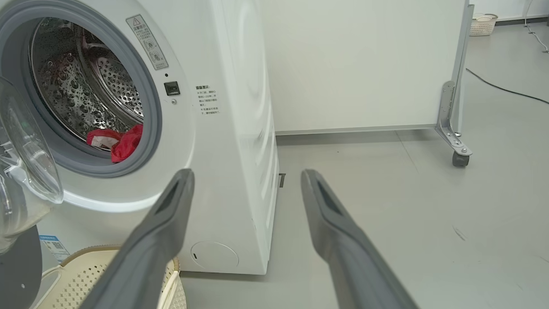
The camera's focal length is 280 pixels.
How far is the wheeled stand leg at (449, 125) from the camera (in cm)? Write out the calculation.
True span ≈ 25.1 cm
Endpoints: (442, 94), (459, 166)
Span in pixels = √((459 - 442)² + (166 - 94)²) = 74 px
Distance = focal length × true span / span in pixels = 280 × 25.1 / 74 = 95.0 cm
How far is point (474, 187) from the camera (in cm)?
78.9
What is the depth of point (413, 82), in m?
0.905
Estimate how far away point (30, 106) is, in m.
0.548
